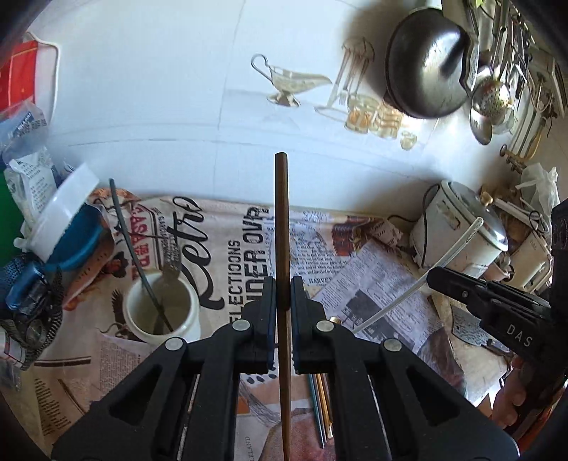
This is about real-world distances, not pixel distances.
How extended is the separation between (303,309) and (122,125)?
0.398m

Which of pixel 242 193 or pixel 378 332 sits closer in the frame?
pixel 378 332

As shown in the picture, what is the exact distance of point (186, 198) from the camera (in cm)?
36.7

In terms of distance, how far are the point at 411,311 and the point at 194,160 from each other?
527 millimetres

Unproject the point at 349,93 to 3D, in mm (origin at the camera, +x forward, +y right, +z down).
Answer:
(310, 111, -231)

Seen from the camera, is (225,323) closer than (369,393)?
No

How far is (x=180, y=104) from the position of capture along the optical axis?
0.906 ft

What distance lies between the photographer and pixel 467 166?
46.6cm

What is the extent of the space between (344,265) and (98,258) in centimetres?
47.8

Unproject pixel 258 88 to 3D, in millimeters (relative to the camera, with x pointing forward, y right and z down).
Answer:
(287, -40, -217)

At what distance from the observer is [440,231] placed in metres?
0.412

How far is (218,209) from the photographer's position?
39.3cm

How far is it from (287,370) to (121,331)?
27.6cm

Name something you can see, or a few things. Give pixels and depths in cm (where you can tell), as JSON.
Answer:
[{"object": "white cup", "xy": [162, 309], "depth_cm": 22.7}, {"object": "newspaper-print cloth", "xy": [227, 248], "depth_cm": 39.9}, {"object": "tiled wall", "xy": [160, 89], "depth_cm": 24.7}, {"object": "wok", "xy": [426, 60]}, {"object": "black chopstick", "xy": [125, 233], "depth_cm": 19.7}, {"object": "blue cloth", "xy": [71, 241]}]

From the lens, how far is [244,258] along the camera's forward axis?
39.3cm

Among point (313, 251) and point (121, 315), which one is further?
point (313, 251)

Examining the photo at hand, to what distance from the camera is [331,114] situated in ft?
1.102

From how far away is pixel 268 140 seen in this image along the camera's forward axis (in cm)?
35.5
